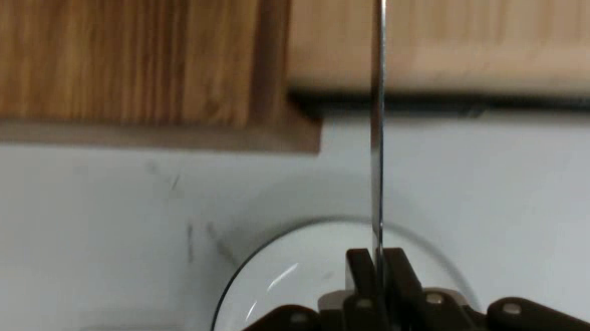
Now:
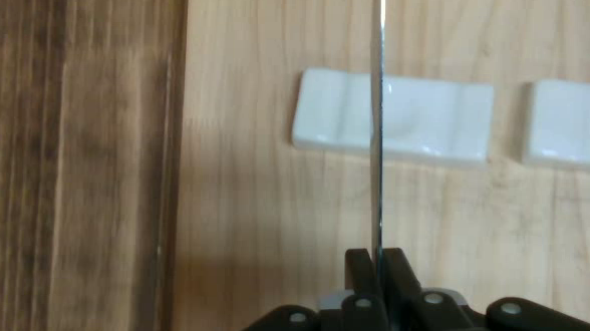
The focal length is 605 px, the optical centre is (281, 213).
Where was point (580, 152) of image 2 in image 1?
out of view
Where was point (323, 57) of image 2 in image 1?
out of view
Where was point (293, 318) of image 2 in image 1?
on the gripper
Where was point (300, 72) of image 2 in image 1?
out of view
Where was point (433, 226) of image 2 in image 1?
out of view
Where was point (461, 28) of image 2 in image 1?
out of view
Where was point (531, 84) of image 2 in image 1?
out of view
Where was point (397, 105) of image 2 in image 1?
out of view
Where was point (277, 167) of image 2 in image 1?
out of view
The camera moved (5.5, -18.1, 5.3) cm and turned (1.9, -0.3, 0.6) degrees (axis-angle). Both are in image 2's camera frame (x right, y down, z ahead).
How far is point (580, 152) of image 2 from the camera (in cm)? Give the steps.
In image 1: out of view, so can't triangulate
Depth ≈ 31.4 cm
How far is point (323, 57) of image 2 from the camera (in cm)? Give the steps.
In image 1: out of view, so can't triangulate
Depth ≈ 34.7 cm
